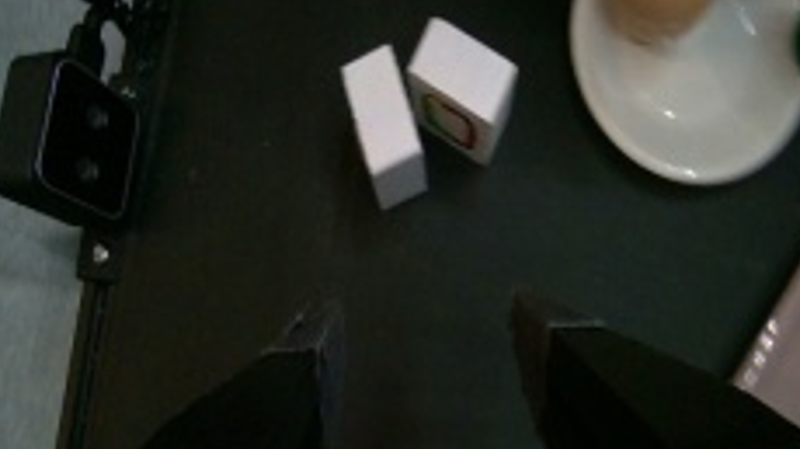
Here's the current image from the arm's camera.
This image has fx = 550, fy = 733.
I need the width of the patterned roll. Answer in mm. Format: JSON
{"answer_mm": 53}
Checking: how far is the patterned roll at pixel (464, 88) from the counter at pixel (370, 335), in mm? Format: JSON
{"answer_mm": 105}
